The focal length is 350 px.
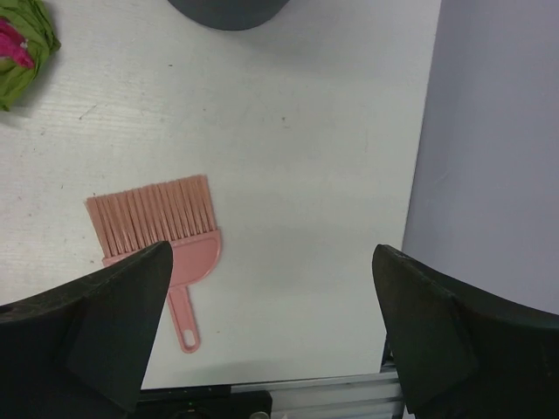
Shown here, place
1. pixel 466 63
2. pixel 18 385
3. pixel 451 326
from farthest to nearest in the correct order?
pixel 466 63
pixel 451 326
pixel 18 385

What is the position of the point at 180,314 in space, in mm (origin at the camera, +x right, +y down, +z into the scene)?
(-109, 119, 384)

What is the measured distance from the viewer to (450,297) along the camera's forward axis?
0.281 feet

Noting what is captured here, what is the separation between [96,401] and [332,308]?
38.3cm

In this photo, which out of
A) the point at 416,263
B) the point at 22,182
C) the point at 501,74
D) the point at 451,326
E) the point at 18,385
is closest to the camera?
the point at 18,385

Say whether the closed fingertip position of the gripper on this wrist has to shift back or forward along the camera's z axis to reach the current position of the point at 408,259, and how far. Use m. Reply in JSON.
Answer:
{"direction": "back", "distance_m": 0.030}

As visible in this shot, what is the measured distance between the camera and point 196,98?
1.169ft

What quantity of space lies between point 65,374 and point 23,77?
32.3 centimetres

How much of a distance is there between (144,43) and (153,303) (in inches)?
11.81

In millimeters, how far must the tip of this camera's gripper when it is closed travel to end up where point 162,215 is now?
244

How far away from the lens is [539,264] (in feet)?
1.073

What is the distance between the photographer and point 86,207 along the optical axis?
34.1 centimetres

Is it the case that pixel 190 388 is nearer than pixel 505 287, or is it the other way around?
pixel 505 287

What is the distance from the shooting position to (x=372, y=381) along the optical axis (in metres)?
0.480

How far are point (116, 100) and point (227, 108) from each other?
109 millimetres

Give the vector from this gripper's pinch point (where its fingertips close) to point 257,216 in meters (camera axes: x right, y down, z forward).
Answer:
(-0.020, -0.009, 0.245)

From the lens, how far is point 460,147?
1.380 ft

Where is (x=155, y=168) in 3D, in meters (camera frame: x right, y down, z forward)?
(-0.127, -0.041, 0.354)

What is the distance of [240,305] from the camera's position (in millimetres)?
404

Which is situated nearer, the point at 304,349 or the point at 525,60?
the point at 525,60

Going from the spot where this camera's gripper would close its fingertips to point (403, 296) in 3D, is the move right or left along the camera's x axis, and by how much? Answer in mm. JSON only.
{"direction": "right", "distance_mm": 44}

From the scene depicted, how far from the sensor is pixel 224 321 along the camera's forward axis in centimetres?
40.1

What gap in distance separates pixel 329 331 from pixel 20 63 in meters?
0.433

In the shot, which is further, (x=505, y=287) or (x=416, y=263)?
(x=505, y=287)

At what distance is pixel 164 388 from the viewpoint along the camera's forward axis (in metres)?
0.393

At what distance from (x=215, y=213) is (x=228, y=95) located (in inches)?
5.02

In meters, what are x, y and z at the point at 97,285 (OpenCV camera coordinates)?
(-0.048, 0.021, 0.092)
